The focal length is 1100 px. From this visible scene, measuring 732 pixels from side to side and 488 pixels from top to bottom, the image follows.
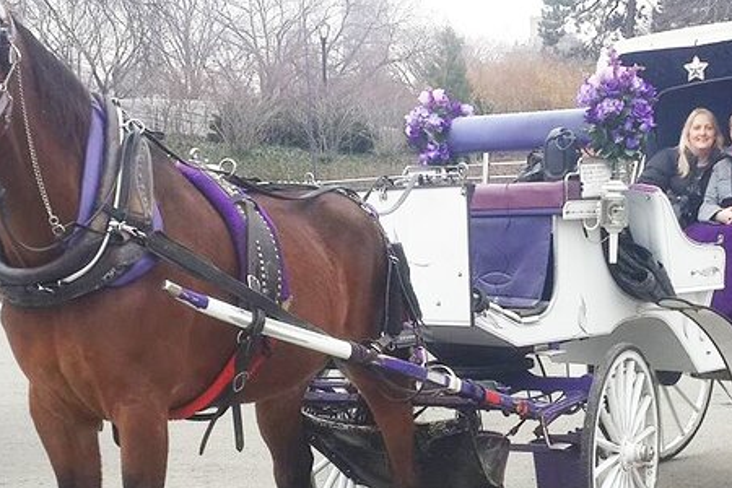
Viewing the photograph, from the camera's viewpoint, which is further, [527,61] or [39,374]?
[527,61]

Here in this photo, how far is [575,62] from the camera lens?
39.4 meters

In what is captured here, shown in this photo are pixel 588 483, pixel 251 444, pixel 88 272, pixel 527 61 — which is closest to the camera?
pixel 88 272

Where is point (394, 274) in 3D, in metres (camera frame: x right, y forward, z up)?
(0.11, 4.40, -0.12)

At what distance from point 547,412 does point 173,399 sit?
1.82m

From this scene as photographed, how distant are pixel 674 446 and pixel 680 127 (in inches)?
79.0

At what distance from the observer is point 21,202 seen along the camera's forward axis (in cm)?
306

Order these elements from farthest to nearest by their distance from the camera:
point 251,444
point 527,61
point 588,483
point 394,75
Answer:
point 527,61, point 394,75, point 251,444, point 588,483

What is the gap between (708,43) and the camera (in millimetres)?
5981

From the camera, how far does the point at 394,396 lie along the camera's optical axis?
14.6 feet

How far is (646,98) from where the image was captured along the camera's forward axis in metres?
4.82

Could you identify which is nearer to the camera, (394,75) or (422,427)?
(422,427)

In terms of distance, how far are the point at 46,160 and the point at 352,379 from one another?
169cm

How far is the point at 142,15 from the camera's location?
759 inches

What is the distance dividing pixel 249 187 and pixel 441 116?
1.66m

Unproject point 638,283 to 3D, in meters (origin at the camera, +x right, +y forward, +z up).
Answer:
(1.25, 5.00, -0.18)

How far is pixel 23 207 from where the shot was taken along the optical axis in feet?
10.1

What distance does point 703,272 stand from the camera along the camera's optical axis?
531cm

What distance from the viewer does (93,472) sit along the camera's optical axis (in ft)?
11.3

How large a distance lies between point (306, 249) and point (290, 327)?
0.56 m

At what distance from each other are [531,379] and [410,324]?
3.32 ft

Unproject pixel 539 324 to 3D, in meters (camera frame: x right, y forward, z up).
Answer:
(0.73, 4.58, -0.34)

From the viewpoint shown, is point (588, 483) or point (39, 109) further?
point (588, 483)
